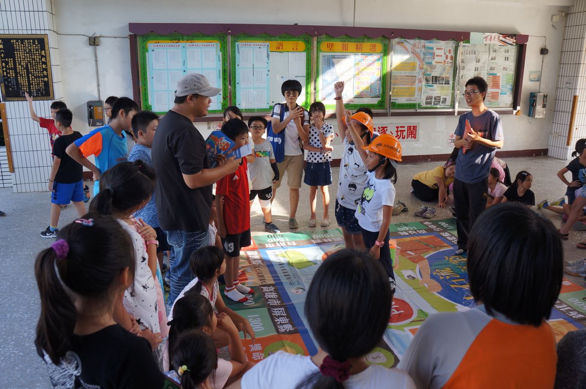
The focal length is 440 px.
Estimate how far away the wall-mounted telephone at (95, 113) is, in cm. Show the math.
Edges: (94, 100), (96, 127)
True size across the line of sight: about 38.2 cm
Size in the image = sqrt((96 - 94)^2 + (127 - 100)^2) = 27 px
Depth = focal length * true size / size in the image = 440 * 38.2 / 27 = 622.5 cm
